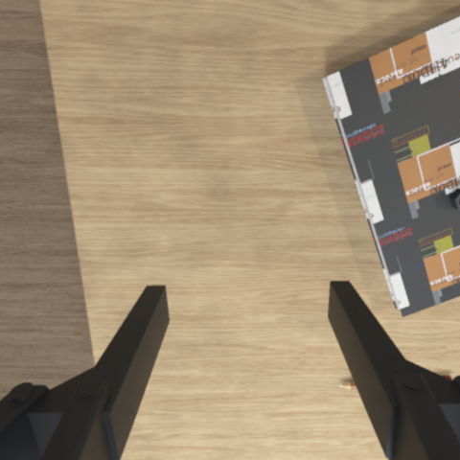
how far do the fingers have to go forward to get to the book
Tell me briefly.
16.0 cm in the pointing direction.
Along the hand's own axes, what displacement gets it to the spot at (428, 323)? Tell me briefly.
18.4 cm right, 13.3 cm down and 17.6 cm forward in the gripper frame.
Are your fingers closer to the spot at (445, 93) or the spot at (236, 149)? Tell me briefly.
The spot at (236, 149).
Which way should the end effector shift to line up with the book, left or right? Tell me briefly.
Easy: right.
